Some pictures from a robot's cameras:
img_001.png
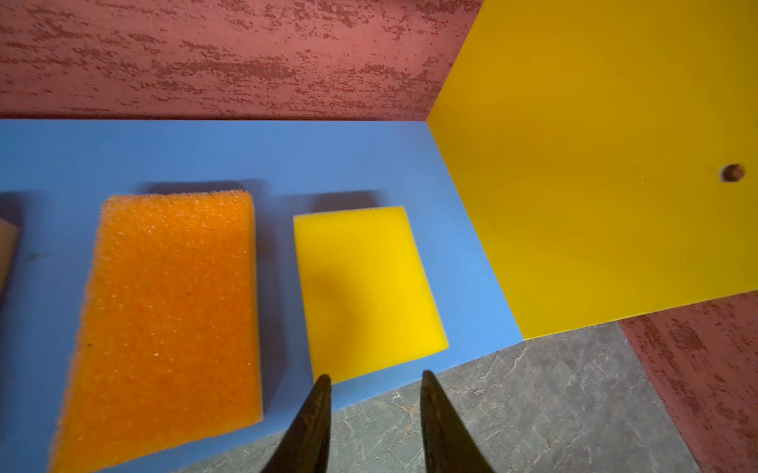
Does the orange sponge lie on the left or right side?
left

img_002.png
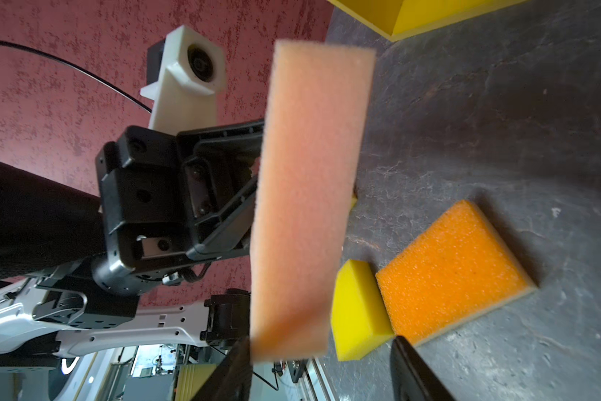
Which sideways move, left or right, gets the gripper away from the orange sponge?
left

